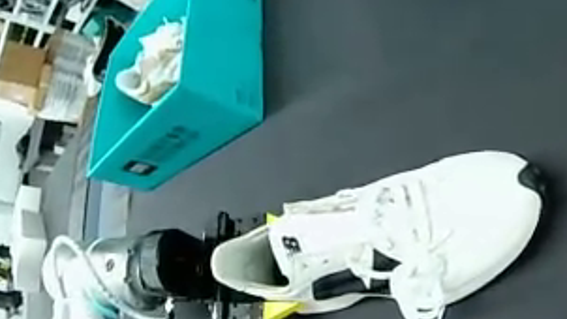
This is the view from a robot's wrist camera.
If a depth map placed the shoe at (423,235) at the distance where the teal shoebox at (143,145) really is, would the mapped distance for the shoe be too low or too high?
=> Too high
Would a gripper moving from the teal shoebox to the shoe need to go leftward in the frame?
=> No
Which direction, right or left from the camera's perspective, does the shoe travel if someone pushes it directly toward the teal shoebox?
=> Left
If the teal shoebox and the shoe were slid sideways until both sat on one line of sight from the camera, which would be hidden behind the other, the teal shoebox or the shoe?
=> The teal shoebox
